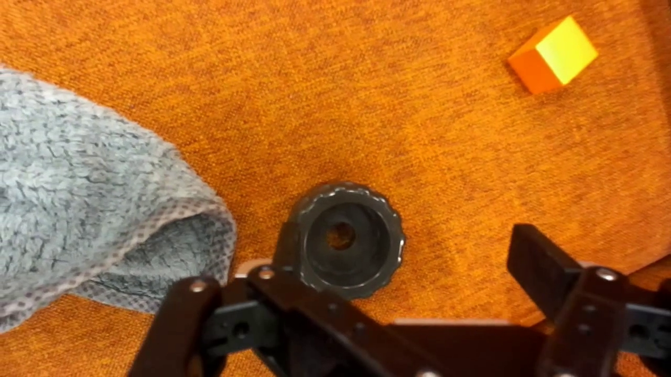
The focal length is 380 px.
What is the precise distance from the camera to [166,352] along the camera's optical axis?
3.28 inches

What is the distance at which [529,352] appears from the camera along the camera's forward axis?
8.6 centimetres

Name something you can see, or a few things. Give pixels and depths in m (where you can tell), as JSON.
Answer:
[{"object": "folded grey cloth", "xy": [95, 189], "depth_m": 0.169}, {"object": "small orange cube", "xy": [555, 54], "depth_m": 0.196}, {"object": "black ring", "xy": [370, 246]}]

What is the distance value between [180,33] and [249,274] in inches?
5.59

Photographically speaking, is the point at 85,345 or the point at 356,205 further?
the point at 85,345

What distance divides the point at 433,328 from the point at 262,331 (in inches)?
2.03

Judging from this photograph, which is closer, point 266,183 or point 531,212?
point 266,183

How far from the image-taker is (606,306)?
9.3 centimetres

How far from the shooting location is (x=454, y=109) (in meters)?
0.215

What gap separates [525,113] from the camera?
8.69 inches

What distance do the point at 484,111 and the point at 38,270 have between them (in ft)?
0.750

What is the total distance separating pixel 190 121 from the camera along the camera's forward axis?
0.658ft

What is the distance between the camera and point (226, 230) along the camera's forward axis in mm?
186

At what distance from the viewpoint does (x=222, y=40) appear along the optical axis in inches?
7.77

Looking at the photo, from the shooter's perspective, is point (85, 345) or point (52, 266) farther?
point (85, 345)

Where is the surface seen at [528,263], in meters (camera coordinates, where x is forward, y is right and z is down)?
(0.145, 0.073, 0.028)

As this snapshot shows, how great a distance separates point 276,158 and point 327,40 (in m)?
0.069

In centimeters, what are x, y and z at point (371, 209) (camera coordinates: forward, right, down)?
(18.3, 1.7, 0.9)
